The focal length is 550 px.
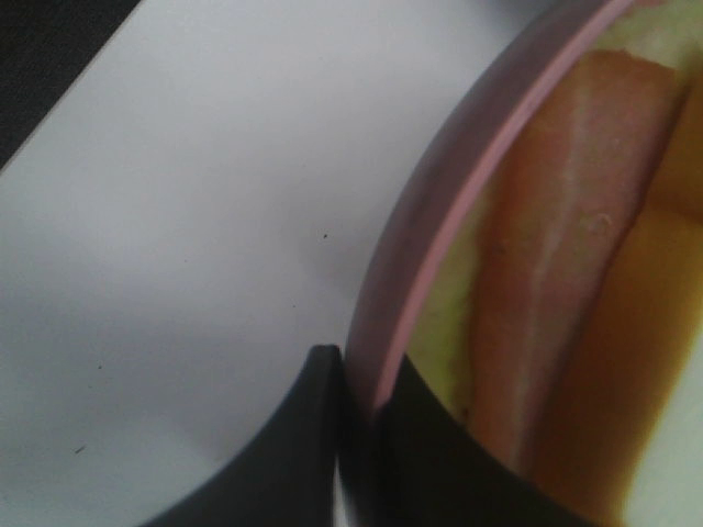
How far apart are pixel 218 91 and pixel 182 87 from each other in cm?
1.4

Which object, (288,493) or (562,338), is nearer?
(288,493)

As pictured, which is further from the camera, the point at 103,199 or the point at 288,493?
the point at 103,199

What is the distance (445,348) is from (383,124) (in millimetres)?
157

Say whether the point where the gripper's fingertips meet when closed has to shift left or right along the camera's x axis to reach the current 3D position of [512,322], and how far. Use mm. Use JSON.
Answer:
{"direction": "right", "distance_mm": 36}

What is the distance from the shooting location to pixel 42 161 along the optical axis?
0.201 meters

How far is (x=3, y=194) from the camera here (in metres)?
0.198

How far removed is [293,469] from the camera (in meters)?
0.072

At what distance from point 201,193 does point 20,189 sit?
0.209ft

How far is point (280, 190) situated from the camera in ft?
0.794

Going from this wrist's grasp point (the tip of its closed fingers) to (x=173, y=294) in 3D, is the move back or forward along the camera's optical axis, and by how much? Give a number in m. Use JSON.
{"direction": "forward", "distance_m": 0.113}

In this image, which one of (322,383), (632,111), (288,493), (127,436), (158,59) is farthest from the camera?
(127,436)

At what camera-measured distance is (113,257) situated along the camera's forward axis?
0.219 meters

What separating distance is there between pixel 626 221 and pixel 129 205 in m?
0.176

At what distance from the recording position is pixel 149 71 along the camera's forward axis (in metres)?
0.209

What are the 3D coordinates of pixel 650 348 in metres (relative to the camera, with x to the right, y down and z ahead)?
(0.067, 0.024, 0.123)

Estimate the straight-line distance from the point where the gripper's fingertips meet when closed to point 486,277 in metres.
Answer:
0.038

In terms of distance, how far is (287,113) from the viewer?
0.772 ft

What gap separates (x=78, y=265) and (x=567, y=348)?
0.179m

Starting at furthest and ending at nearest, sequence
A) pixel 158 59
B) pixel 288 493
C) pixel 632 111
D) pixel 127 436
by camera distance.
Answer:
pixel 127 436 > pixel 158 59 > pixel 632 111 > pixel 288 493

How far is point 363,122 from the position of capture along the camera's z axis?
25.2 centimetres

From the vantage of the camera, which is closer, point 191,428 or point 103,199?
point 103,199

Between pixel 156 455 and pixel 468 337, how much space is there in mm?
183

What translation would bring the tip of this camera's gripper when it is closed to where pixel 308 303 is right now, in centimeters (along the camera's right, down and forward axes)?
(-2.1, -0.2, 14.2)

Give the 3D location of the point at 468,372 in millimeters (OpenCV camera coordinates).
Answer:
(27, 30, 126)

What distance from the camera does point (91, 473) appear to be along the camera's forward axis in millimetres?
236

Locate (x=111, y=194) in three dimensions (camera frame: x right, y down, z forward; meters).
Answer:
(-0.093, -0.018, 0.214)
